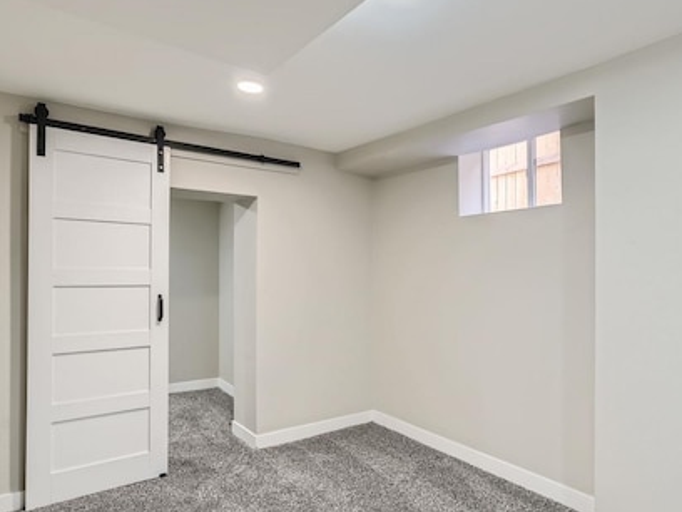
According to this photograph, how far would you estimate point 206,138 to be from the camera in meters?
3.56

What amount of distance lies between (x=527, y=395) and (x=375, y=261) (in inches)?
72.2

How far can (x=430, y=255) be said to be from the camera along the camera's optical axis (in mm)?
3703

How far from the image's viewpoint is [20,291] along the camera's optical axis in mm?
2952

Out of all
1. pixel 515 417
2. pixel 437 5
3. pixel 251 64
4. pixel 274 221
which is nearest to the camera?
pixel 437 5

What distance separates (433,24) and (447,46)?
0.21 m

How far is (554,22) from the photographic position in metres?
1.83

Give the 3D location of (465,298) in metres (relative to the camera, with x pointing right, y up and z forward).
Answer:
(0.93, -0.32, 3.41)

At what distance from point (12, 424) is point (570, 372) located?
10.8 ft

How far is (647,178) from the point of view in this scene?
1.98 meters

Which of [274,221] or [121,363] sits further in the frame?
[274,221]

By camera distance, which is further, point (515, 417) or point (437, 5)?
point (515, 417)

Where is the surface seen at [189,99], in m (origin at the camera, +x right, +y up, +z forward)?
(-0.89, 0.94, 2.94)

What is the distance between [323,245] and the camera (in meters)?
4.07

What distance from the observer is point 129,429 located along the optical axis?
10.5 feet

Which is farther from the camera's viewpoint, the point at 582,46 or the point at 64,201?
the point at 64,201

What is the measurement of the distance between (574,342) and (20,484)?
3348mm

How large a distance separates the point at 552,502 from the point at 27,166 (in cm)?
370

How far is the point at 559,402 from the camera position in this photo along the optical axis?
2.73 m

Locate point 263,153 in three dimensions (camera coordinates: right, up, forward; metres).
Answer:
(-0.59, 0.80, 3.78)

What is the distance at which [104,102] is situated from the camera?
305cm

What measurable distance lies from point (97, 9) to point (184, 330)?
4.30m

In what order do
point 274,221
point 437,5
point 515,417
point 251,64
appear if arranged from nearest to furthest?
point 437,5 < point 251,64 < point 515,417 < point 274,221
